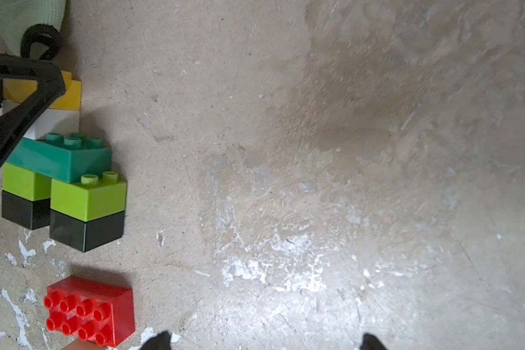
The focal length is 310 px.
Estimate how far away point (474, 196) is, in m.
0.146
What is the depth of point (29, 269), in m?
0.267
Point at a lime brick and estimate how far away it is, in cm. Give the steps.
Position in the image: (90, 199)
Edge pixels: (85, 175), (92, 220)
Apparent size = √((92 − 85)² + (220 − 175)²) = 46 px
Actual size ≈ 2.7 cm
Depth = focal length × actual size / apparent size = 310 × 2.7 / 46 = 18.2 cm
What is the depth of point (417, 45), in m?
0.147
